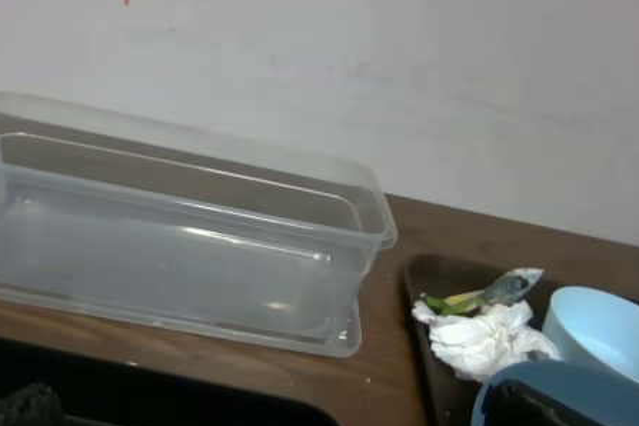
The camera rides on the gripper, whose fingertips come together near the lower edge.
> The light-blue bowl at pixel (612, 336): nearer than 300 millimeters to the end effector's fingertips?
No.
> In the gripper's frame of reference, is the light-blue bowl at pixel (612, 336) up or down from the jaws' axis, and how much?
Down by 174 millimeters.
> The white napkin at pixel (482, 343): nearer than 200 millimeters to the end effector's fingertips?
No.
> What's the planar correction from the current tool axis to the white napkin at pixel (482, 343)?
Right by 160 millimeters / down by 148 millimeters.
